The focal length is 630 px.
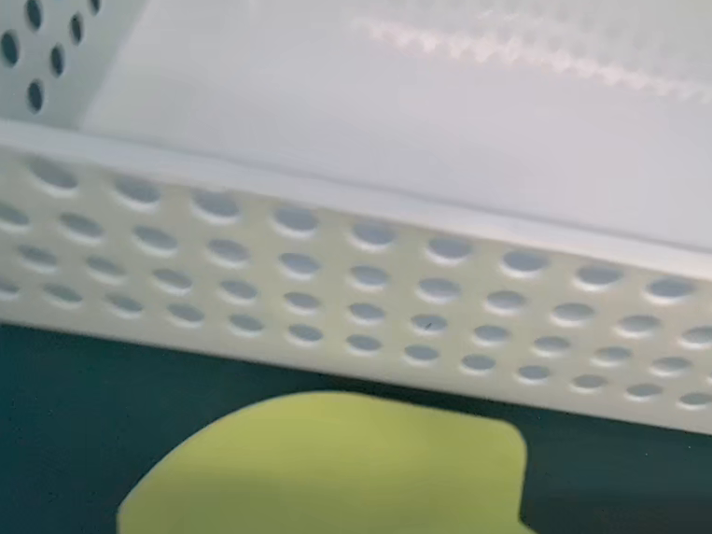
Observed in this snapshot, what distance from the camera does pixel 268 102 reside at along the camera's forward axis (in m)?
0.22

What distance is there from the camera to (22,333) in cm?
18.1

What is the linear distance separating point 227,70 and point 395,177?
7.1cm

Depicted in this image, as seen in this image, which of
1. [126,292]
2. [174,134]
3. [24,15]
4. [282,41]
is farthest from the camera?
[282,41]

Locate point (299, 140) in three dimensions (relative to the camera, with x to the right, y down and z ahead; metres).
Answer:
(-0.017, -0.039, 0.213)

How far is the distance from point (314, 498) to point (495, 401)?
5.3 cm

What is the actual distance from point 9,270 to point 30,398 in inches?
1.41

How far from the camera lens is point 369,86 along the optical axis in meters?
0.23

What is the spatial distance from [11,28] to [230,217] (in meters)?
0.10

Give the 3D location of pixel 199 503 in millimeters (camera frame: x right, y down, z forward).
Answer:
(-35, 52, 154)

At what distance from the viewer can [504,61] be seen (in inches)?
9.31

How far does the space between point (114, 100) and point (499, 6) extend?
0.15 m

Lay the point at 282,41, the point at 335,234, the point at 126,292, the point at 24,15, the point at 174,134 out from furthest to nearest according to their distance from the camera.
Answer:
the point at 282,41, the point at 174,134, the point at 24,15, the point at 126,292, the point at 335,234

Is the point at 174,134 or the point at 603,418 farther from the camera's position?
the point at 174,134

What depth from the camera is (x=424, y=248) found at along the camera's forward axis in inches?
4.55

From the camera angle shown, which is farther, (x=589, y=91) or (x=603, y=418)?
(x=589, y=91)

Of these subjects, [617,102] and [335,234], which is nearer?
[335,234]

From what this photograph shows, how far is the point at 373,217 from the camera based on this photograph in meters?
0.11

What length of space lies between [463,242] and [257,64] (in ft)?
0.47

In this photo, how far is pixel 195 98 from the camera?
220 millimetres

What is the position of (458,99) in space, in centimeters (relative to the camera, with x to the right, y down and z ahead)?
(3.9, -5.7, 22.6)

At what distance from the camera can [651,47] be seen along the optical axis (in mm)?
246

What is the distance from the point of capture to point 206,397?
0.17 metres
